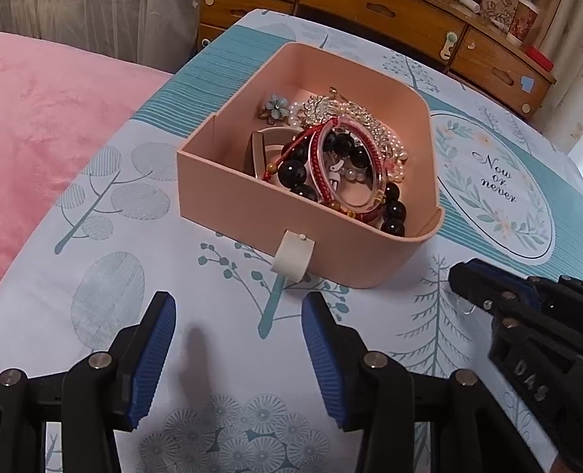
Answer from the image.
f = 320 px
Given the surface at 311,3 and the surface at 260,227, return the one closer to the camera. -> the surface at 260,227
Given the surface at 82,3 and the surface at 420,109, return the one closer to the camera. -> the surface at 420,109
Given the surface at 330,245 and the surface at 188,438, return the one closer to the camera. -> the surface at 188,438
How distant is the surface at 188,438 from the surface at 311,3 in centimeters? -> 103.3 cm
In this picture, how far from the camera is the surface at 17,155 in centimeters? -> 29.7 cm
